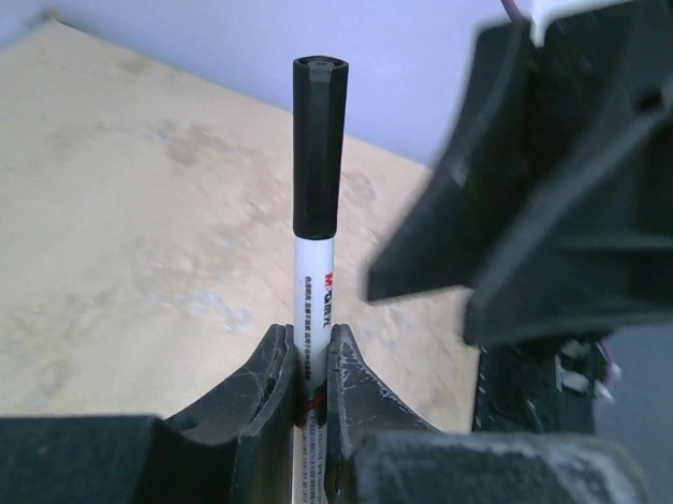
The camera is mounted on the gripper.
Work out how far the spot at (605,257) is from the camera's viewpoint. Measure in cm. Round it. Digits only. 14
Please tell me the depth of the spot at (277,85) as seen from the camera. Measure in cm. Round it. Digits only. 69
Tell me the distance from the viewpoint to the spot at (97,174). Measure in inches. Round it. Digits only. 20
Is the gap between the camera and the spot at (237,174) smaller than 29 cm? No.
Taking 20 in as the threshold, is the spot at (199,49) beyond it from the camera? Yes.
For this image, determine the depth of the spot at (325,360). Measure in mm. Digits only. 120
